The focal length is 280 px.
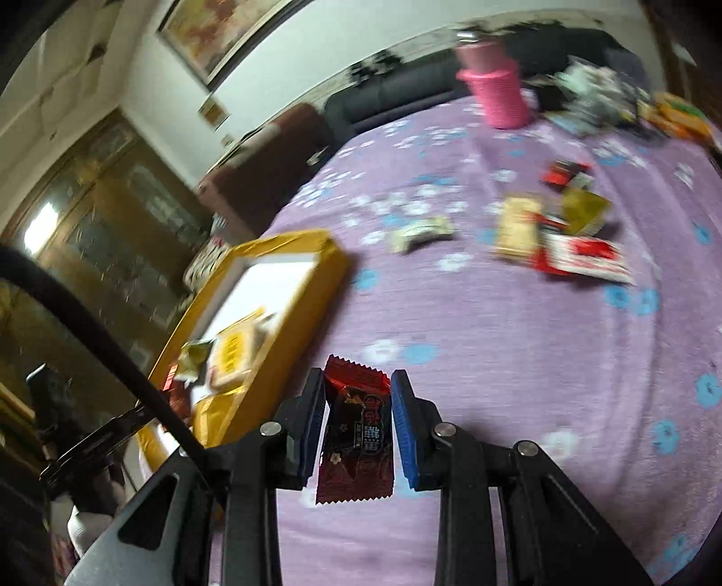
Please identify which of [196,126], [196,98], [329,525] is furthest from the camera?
[196,126]

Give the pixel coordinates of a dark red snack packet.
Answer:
(356, 432)

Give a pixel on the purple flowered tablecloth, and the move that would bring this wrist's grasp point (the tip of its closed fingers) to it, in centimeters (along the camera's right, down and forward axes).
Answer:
(519, 342), offset (10.0, -1.3, 2.4)

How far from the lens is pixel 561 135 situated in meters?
0.229

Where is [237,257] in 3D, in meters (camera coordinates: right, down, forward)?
(-0.192, -0.075, 0.407)

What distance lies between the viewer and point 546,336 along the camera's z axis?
0.144 metres

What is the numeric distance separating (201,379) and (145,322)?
285.9 cm

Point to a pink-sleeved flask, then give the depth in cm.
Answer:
(496, 86), 25.6 cm

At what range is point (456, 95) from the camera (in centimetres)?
96.2

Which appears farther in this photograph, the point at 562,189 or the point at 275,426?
the point at 562,189

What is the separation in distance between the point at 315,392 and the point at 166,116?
3246mm

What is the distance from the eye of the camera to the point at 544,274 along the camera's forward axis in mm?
167

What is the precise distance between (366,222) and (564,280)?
23.3cm

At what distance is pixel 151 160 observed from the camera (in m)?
2.167

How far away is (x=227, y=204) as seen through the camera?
1.177 metres

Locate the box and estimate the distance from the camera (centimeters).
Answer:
(311,288), 24.6 centimeters

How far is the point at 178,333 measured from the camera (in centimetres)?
34.2

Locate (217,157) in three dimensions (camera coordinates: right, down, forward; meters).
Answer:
(-1.396, -1.466, 2.225)

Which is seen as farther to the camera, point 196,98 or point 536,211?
point 196,98

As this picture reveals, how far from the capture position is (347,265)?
289mm

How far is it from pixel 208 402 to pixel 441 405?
0.207 m
